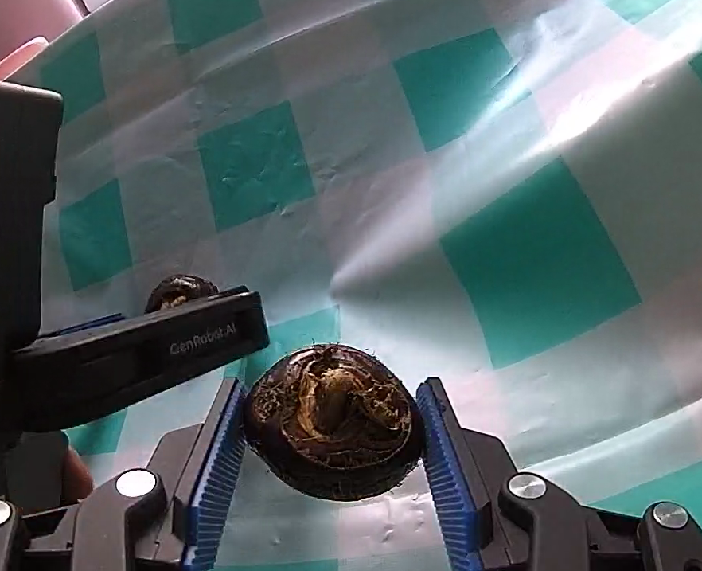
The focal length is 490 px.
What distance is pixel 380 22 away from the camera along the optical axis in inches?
9.23

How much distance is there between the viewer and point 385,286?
0.203 metres

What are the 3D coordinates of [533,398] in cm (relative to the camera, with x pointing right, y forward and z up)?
(5.9, 14.7, -3.6)

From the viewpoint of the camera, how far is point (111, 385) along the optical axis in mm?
115

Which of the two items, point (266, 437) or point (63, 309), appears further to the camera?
point (63, 309)

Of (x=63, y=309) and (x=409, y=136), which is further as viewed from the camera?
(x=63, y=309)

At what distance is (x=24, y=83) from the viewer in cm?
27.9

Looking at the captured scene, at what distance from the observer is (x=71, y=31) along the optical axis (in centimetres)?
26.8

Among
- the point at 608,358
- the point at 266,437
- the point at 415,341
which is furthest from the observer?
the point at 415,341

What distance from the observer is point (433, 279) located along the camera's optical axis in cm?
18.8

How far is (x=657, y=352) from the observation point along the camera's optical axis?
5.22 inches

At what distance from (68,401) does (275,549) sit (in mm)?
82

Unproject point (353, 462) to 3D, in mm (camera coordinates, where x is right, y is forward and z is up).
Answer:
(1, 98, -37)

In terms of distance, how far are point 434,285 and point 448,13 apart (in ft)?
0.488

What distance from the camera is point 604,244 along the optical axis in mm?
146

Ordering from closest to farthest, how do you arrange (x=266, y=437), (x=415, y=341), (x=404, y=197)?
(x=266, y=437)
(x=415, y=341)
(x=404, y=197)

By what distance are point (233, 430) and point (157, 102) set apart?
0.752ft

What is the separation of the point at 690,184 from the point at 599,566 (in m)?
0.117

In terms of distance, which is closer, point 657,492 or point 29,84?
point 657,492

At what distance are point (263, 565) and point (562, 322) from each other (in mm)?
127

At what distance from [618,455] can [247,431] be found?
10.4cm

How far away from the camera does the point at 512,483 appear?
0.076 metres

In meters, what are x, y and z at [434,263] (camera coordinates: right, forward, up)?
(0.032, 0.188, 0.008)
